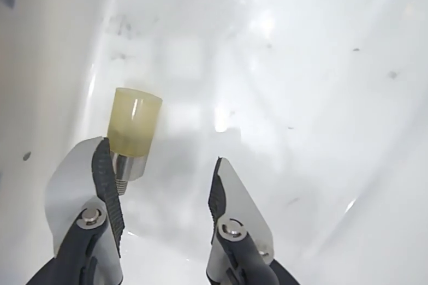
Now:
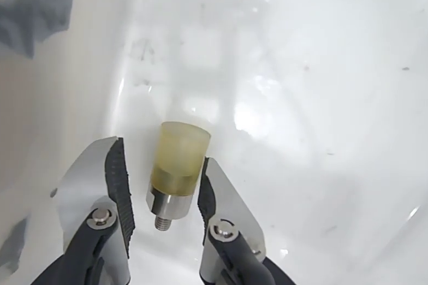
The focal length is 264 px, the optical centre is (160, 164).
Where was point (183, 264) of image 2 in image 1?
[152, 239]
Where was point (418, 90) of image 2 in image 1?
[366, 71]
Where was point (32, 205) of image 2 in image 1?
[3, 164]
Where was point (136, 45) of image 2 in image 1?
[114, 19]
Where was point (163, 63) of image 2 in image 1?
[139, 38]
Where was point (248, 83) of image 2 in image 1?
[216, 59]
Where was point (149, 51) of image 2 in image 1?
[126, 25]
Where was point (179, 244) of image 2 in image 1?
[150, 218]
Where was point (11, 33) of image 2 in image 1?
out of view
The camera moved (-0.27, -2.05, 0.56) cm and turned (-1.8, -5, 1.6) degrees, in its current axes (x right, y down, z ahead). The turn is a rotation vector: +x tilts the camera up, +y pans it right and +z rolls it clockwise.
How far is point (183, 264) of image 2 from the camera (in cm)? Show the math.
Same point in image 1: (152, 239)
Lens distortion: small
Corrected for the turn = (152, 239) rotated by (1.8, 5, -1.6) degrees = (177, 230)
Disparity in y = 230 - 264 = -34 px
Pixels from centre = 230 - 164 = 66 px
Depth = (focal length · move down - pixels from centre · move ahead) / disparity = (264 · (-2.05) - 66 · 0.56) / (-34) = (-541.2 - 36.96) / (-34) = -578.16 / (-34) = 17.0 cm
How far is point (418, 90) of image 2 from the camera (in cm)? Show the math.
Same point in image 1: (366, 71)
Lens distortion: too large to triangulate
Depth by eye ≈ 10.9 cm
